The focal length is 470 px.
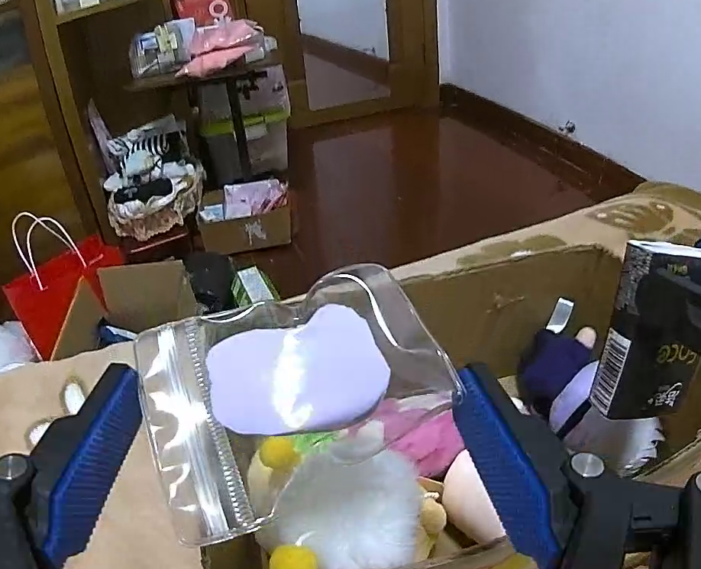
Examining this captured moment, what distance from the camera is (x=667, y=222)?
45.1cm

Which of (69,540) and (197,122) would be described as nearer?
(69,540)

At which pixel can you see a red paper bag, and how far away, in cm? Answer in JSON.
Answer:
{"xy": [60, 281], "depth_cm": 68.9}

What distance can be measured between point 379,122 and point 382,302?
1.981 meters

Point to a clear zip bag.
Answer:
(282, 403)

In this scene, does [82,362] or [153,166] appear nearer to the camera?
[82,362]

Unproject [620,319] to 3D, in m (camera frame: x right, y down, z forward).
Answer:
(0.093, 0.014, 0.143)

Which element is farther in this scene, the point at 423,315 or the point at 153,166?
the point at 153,166

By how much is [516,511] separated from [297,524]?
95mm

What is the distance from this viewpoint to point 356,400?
101 millimetres

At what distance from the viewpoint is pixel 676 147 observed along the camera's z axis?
3.604 ft

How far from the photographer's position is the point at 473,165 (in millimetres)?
1618

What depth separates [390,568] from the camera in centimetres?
13.9

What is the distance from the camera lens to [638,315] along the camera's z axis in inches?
5.29

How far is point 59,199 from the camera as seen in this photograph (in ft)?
3.591

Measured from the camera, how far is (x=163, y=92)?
1.255 m

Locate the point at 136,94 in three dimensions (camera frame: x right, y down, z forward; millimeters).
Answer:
(-628, -560, 1208)

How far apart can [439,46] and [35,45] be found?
5.671 ft

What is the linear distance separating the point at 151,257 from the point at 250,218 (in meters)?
0.274
